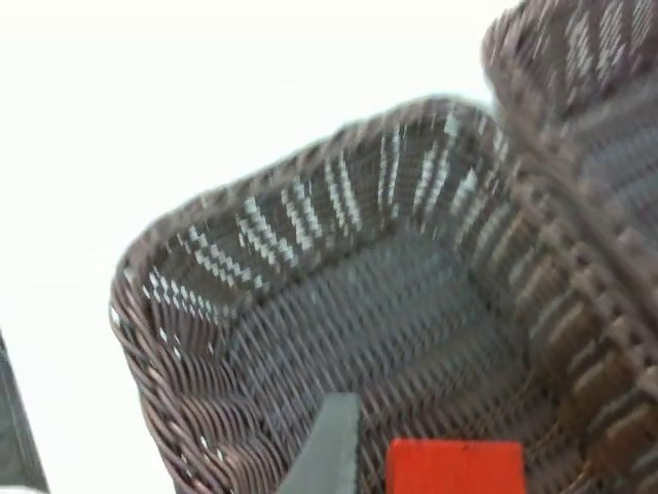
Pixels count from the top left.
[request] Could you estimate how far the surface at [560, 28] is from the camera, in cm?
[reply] 30.4
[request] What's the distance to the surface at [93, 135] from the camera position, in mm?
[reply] 366
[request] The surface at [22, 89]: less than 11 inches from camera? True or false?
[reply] False
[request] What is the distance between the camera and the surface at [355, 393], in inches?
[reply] 11.8
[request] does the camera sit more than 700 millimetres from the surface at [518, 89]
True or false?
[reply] False
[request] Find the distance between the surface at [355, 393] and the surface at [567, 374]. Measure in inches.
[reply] 3.8
